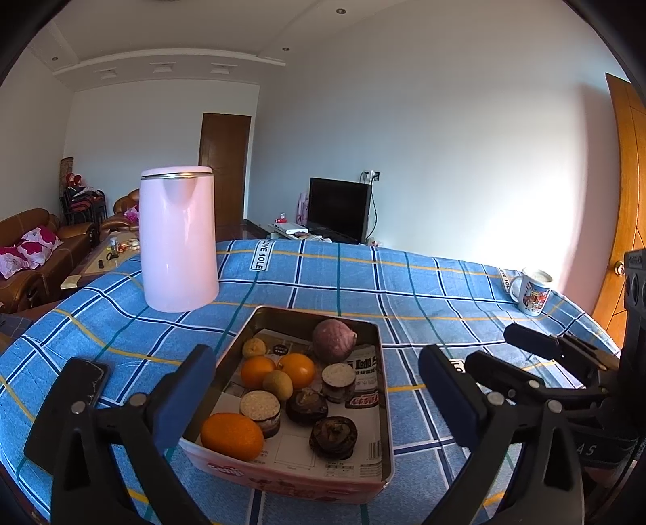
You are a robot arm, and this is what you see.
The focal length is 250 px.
- lens-to-spot at pixel (382, 456) distance (meters): 0.15
- camera-to-spot at pixel (173, 127) distance (meters): 2.98
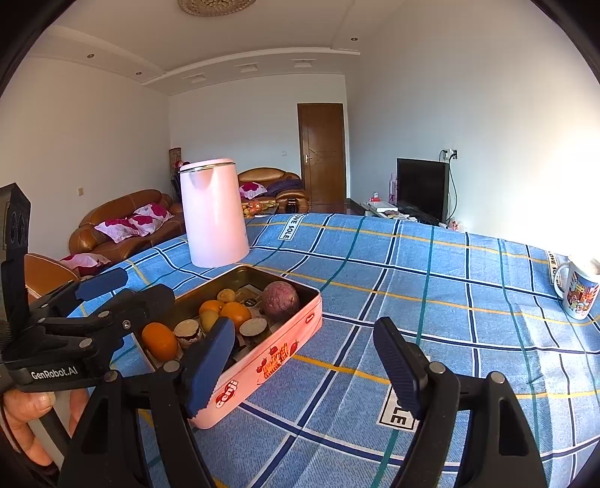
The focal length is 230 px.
- lens-to-spot at pixel (449, 202) distance (meters): 1.48
- camera-to-spot at pixel (375, 424) distance (meters): 0.15
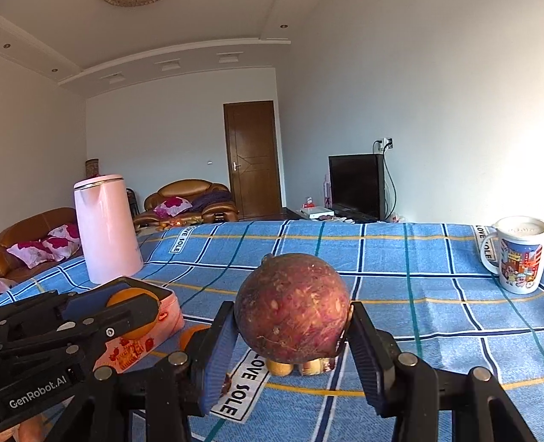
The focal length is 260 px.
- lens-to-spot at pixel (220, 34) distance (meters): 2.92
- camera-to-spot at pixel (476, 271) distance (meters): 0.33
